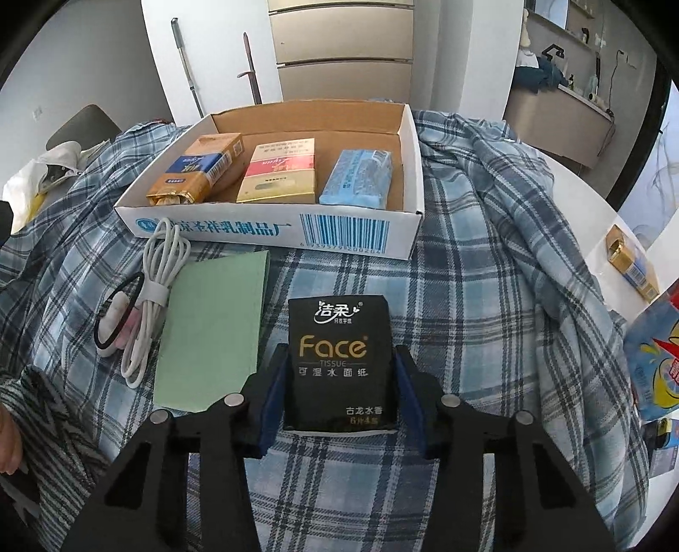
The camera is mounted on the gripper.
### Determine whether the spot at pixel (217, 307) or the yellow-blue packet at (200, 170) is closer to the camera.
The spot at pixel (217, 307).

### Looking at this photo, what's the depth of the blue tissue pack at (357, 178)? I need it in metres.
0.160 m.

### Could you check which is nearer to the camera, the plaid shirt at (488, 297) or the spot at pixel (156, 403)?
The spot at pixel (156, 403).

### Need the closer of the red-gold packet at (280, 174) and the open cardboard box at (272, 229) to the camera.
The open cardboard box.

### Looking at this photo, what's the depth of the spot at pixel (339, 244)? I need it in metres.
0.155 m.

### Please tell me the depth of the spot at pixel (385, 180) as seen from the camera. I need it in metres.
0.175 m.

